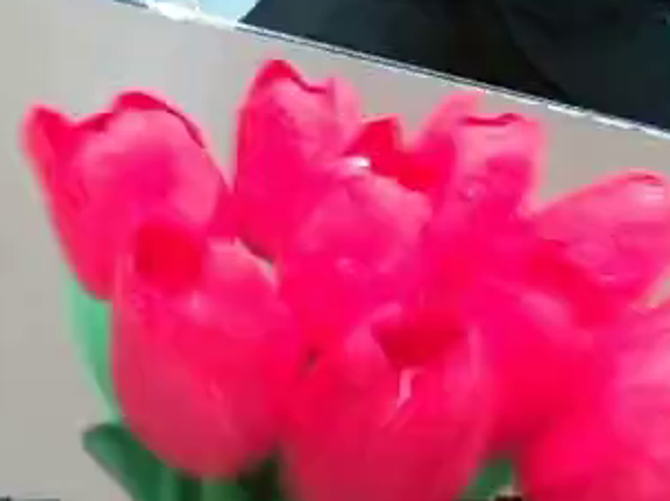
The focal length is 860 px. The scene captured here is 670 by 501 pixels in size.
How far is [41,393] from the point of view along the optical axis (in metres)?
0.477

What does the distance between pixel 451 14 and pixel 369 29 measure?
0.107 metres

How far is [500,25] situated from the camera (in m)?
1.043

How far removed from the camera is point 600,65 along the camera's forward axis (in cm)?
102.4

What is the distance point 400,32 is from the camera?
40.58 inches

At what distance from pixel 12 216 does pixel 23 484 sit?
174 millimetres

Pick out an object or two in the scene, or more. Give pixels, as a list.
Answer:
- tulip (373, 298)

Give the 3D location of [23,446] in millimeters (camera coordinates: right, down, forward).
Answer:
(-169, 106, 459)

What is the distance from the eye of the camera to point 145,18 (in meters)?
0.656

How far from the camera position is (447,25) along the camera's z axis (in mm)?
1046

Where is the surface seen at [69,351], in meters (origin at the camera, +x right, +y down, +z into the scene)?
(-0.154, 0.059, 0.495)

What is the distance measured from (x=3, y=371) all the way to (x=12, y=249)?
0.271 ft

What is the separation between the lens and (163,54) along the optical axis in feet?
2.094

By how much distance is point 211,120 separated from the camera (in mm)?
612
